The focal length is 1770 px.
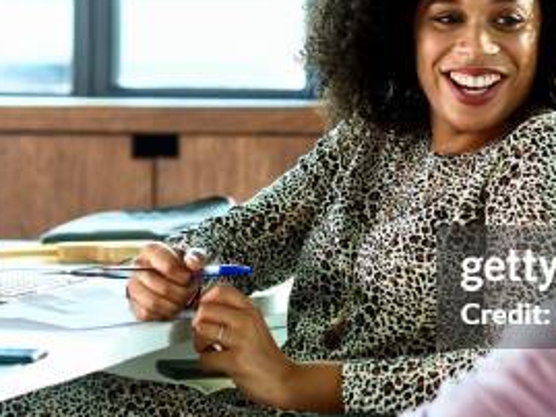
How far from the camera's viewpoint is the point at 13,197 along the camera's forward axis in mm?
5156

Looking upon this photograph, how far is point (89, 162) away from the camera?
5115mm

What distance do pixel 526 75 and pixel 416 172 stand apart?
20 cm

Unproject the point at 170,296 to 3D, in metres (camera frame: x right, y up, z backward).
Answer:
(-0.13, -0.11, -2.22)

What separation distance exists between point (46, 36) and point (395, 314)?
11.2ft

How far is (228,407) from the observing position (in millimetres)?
2261

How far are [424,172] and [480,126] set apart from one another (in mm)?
104

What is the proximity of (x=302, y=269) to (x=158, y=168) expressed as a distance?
262 cm

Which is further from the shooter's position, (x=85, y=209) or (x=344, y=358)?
(x=85, y=209)

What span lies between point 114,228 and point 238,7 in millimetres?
2304

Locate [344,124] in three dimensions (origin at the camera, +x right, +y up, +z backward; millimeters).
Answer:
(97, 123, -2597)

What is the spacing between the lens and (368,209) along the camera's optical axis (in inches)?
98.1

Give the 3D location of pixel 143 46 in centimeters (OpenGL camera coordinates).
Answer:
(-42, 51, -555)

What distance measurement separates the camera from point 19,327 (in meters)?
2.05

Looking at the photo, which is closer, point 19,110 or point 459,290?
point 459,290

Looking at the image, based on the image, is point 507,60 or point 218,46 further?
point 218,46

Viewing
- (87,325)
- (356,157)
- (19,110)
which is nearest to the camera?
(87,325)

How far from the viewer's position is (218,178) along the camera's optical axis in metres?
5.07

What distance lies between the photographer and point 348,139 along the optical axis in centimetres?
257

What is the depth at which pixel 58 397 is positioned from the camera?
7.62ft

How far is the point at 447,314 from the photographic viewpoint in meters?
2.33

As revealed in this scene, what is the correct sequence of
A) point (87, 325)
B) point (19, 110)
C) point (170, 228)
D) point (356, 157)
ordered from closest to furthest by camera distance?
1. point (87, 325)
2. point (356, 157)
3. point (170, 228)
4. point (19, 110)

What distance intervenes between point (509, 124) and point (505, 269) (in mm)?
260
